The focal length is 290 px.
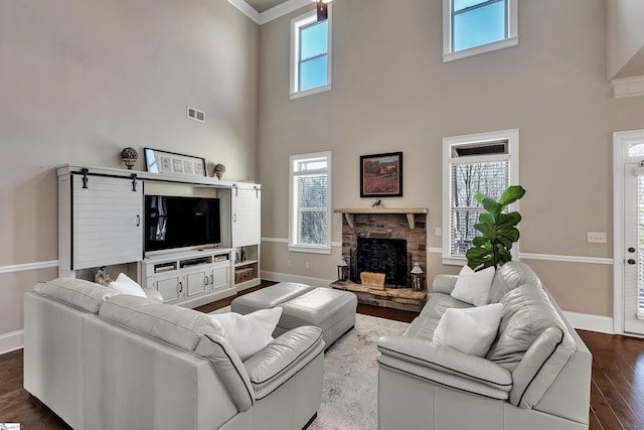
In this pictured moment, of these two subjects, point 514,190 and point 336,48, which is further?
point 336,48

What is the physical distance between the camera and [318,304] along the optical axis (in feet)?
10.1

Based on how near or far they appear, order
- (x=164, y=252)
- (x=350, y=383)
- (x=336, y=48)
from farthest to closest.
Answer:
(x=336, y=48) > (x=164, y=252) > (x=350, y=383)

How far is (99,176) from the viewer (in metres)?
3.46

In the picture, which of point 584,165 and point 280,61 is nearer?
point 584,165

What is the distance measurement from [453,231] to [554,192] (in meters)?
1.33

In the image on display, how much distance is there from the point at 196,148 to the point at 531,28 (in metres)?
5.30

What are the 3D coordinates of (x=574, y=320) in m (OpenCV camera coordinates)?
(3.21, 1.34, 3.72)

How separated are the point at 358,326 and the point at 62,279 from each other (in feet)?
9.77

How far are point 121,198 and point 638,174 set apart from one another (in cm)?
620

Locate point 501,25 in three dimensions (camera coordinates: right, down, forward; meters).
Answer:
(2.58, -2.72, 4.20)

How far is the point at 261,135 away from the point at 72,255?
400cm

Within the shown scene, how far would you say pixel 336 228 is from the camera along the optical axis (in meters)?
5.38

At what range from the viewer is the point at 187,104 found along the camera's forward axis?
16.2 ft

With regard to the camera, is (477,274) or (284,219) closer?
(477,274)

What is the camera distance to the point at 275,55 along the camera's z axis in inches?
241

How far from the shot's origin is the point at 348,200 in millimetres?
5266

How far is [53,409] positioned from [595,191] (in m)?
5.64

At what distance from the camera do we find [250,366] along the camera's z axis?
1.51m

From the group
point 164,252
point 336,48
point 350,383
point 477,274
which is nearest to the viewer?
point 350,383

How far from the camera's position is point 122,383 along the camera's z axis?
1458 millimetres

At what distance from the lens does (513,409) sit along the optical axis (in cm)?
143

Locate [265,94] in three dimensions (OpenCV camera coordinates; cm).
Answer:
(-122, -258, 627)
